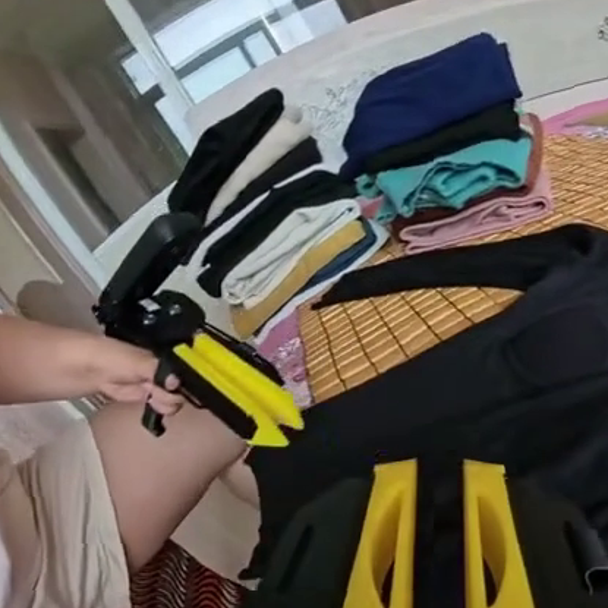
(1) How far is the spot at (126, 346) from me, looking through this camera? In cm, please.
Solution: about 33.6 cm
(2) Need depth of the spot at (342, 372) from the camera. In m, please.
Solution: about 0.454 m
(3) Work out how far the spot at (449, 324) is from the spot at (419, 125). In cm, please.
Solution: about 33.0 cm
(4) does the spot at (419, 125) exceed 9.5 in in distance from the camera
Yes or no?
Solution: yes
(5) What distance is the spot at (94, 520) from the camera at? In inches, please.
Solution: about 15.8 in
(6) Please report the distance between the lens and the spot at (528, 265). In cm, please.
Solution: about 40.1 cm
